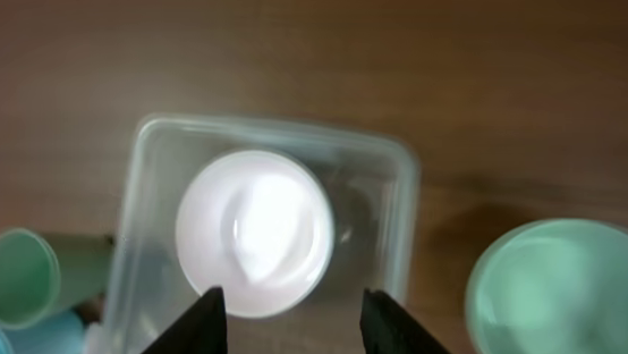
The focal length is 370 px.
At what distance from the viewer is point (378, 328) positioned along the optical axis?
80 millimetres

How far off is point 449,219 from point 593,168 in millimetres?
114

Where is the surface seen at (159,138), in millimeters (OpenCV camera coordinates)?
(-106, -26, 247)

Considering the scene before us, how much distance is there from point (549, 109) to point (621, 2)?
10.1 cm

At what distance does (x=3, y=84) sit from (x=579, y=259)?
0.587 metres

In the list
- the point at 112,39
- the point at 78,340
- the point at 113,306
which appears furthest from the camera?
the point at 112,39

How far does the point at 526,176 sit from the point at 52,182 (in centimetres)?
44.9

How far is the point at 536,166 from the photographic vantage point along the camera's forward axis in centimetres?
29.3

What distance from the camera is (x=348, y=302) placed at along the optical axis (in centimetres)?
30.9

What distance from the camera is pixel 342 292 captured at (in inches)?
12.24

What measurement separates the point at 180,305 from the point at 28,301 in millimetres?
119

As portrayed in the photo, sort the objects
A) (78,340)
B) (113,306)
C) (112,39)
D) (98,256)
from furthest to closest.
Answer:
1. (112,39)
2. (78,340)
3. (98,256)
4. (113,306)

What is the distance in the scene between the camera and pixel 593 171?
0.936 feet

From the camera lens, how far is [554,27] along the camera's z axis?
300 mm

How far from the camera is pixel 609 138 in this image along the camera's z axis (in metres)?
0.285

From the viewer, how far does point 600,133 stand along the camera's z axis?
0.287 m

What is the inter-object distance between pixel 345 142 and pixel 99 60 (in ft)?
0.908

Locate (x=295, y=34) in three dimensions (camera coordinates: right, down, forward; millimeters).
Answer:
(-18, -133, 340)

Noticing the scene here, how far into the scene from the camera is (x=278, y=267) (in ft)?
0.976

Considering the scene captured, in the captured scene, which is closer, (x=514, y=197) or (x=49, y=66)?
(x=514, y=197)

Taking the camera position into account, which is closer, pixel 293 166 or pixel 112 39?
pixel 293 166

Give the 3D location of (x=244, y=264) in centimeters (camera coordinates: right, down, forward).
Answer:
(-5.8, 7.2, 30.3)

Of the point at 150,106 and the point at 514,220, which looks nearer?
the point at 514,220
